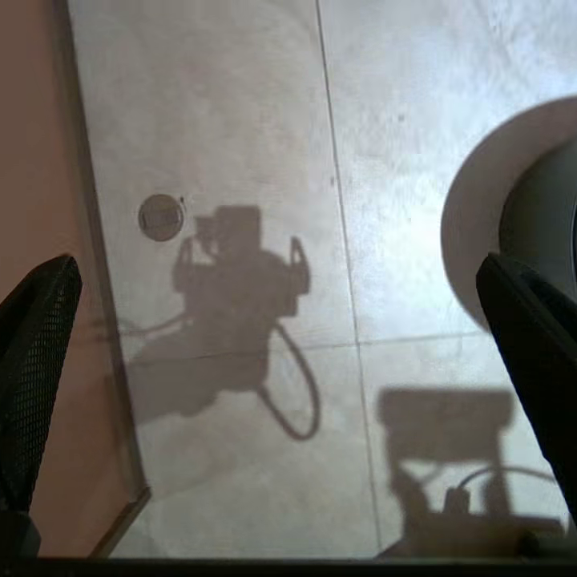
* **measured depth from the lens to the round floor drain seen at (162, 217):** 0.659 m
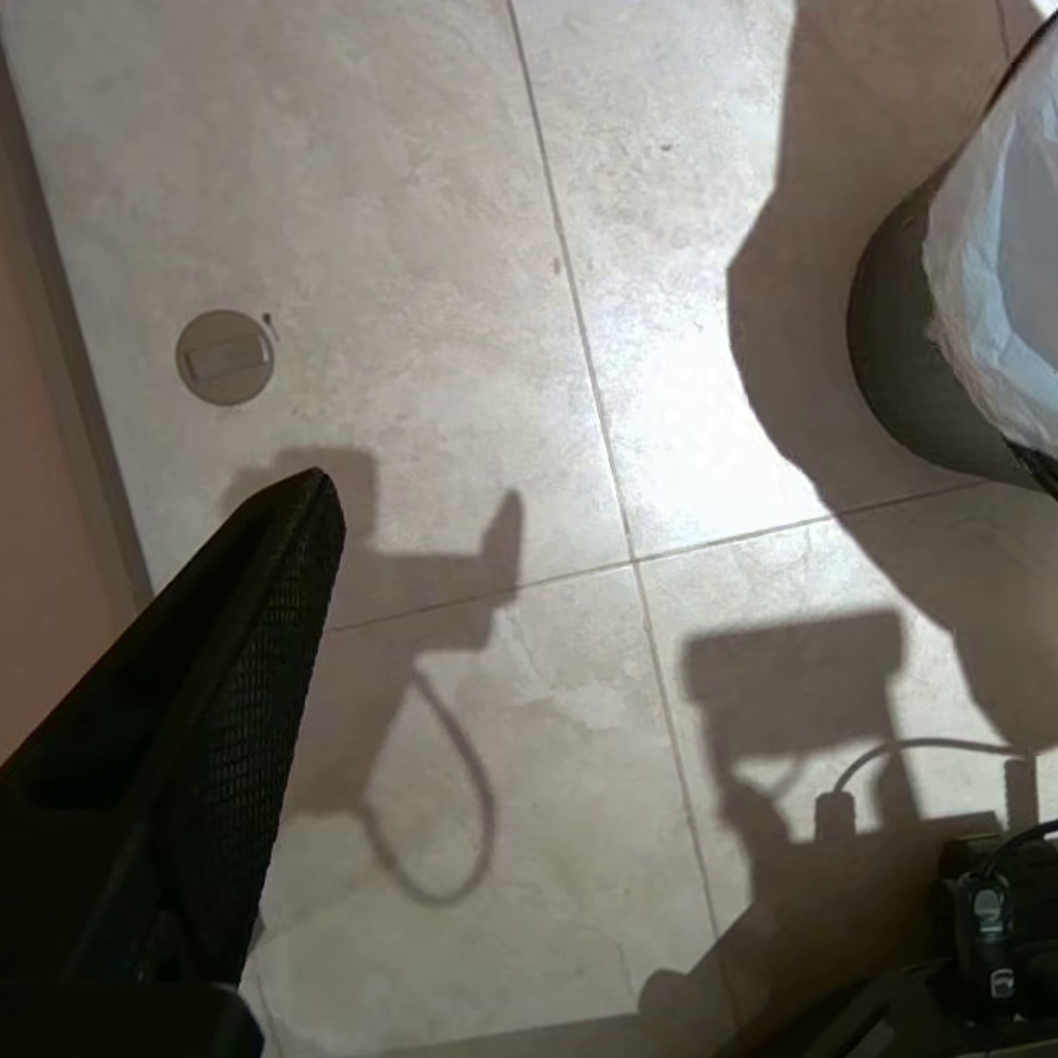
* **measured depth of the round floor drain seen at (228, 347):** 0.656 m
